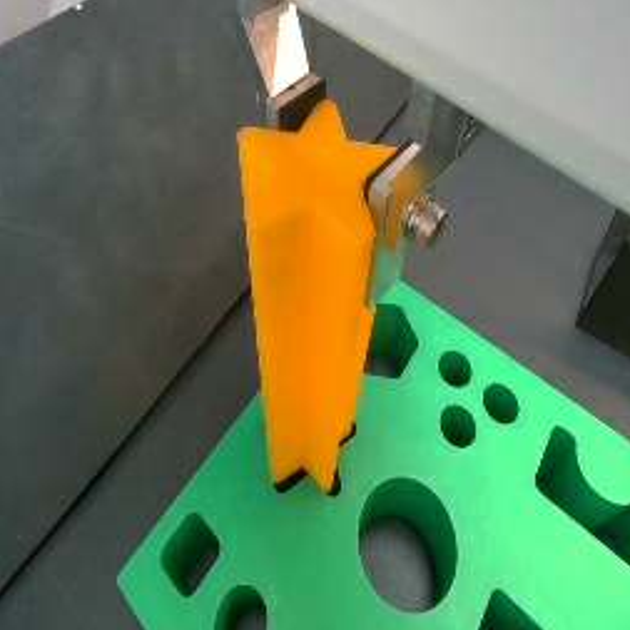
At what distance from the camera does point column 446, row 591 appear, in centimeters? Somewhere near 20.9 centimeters.
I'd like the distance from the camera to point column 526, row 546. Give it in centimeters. It's 21.0 centimeters away.
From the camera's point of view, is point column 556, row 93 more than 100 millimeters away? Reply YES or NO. NO
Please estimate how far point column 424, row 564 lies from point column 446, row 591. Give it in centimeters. Looks like 4.0 centimeters.
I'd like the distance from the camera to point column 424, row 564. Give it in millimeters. The camera is 248 millimeters from point column 424, row 564.
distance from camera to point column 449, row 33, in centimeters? Approximately 7.0 centimeters.
